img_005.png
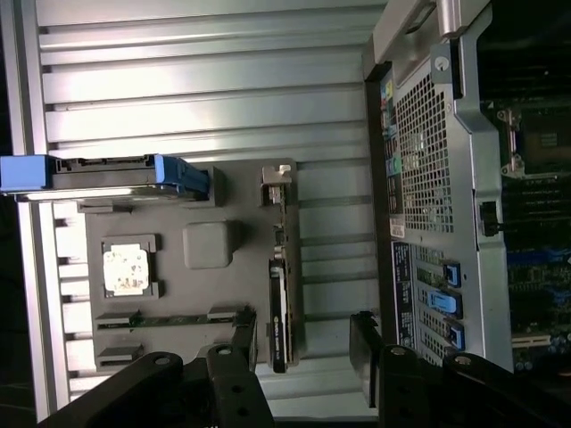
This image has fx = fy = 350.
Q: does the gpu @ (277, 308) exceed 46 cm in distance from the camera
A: No.
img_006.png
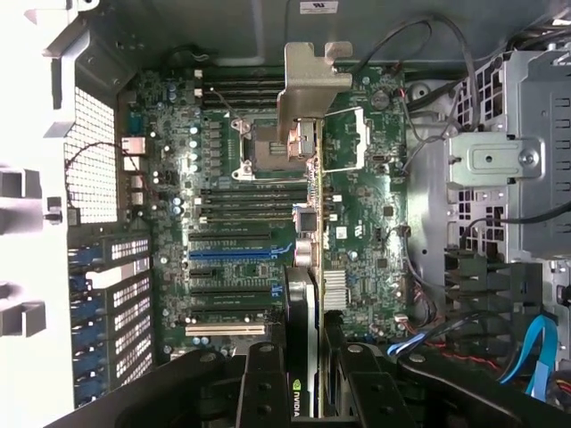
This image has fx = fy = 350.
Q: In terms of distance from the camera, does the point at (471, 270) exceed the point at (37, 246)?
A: No.
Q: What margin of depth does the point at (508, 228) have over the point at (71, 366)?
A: 7.9 cm.
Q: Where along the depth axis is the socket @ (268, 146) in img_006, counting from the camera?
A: 38.6 cm.
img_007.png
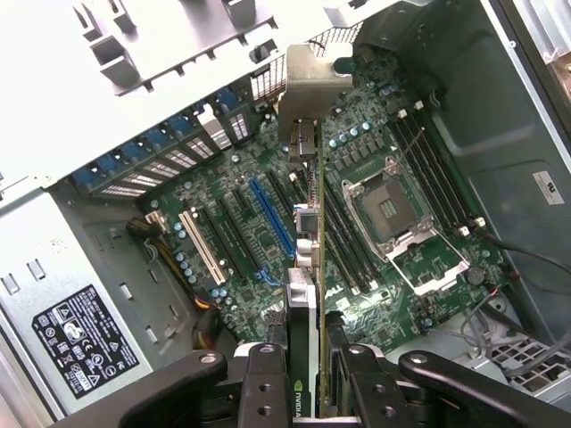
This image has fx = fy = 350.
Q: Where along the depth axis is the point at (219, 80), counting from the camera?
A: 23.4 cm.
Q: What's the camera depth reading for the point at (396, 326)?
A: 39.2 cm.
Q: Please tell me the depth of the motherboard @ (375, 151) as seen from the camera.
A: 38.7 cm.
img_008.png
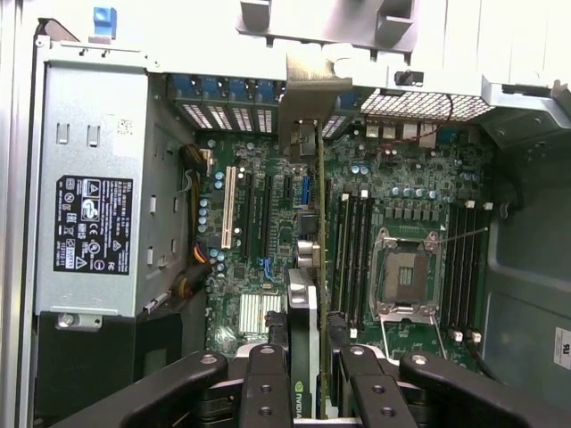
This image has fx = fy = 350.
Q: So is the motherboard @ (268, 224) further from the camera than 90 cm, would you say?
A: No.
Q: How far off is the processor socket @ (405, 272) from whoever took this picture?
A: 38.6 cm.
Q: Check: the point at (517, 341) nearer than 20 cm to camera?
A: No.
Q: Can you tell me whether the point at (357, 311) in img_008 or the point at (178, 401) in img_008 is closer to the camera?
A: The point at (178, 401) in img_008.
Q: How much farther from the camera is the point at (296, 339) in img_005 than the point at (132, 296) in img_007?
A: 7.5 cm.
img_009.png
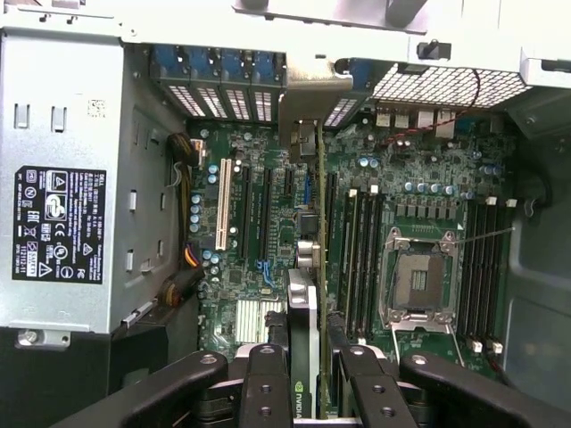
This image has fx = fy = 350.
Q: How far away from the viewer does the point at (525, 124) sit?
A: 29.1 cm.
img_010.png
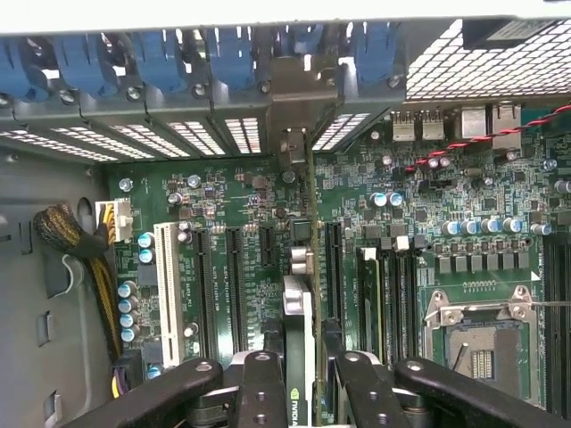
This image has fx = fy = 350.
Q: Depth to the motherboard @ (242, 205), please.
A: 21.9 cm.
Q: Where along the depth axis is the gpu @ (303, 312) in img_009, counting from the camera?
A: 13.6 cm.
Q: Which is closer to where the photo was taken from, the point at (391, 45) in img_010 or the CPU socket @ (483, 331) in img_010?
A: The point at (391, 45) in img_010.
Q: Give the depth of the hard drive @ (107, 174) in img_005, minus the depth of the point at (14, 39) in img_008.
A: -17.1 cm.
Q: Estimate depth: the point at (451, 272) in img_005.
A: 23.0 cm.
